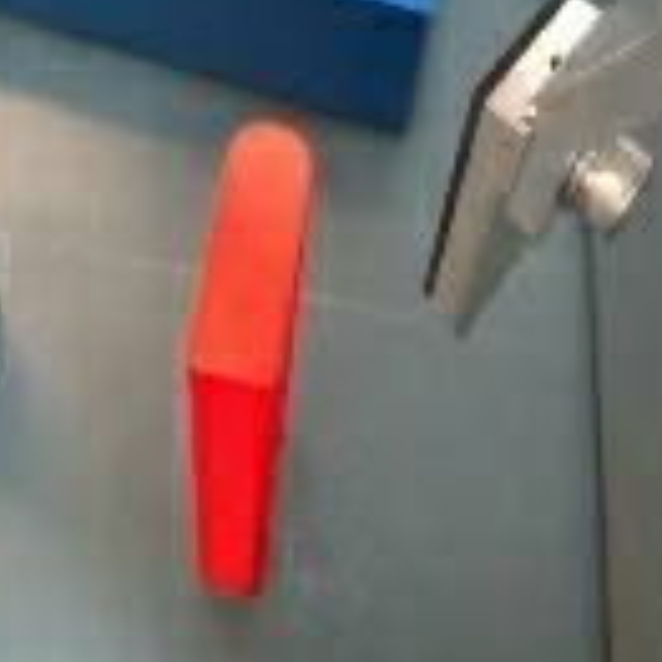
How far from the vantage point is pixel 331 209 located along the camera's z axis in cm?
30.3

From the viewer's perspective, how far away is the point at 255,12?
29.5 centimetres

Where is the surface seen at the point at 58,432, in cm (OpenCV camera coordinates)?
(-9.0, 2.5, 25.4)

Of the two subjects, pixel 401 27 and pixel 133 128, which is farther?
pixel 133 128

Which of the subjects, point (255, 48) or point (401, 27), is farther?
point (255, 48)

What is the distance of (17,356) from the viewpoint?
26.3 cm

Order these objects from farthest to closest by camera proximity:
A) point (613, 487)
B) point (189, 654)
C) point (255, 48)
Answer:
1. point (255, 48)
2. point (613, 487)
3. point (189, 654)

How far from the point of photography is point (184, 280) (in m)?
0.283

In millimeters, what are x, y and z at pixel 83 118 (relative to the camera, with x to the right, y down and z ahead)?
(-100, -64, 307)

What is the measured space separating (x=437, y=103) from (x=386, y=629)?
0.164 m

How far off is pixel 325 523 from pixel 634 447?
98 millimetres

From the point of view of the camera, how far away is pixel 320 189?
306mm

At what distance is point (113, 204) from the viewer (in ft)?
0.958

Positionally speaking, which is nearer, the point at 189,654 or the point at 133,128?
the point at 189,654

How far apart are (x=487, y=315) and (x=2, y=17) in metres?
0.224

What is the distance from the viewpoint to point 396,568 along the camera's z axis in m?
0.252

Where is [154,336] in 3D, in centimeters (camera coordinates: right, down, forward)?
(-6.2, 0.1, 27.3)

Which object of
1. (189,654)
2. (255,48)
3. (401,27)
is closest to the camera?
(189,654)

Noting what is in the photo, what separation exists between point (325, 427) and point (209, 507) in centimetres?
7.4

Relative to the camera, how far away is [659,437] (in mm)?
256

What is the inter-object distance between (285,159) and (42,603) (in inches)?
5.11

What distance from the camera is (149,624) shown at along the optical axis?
0.772 ft

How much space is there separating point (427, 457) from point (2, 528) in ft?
0.448
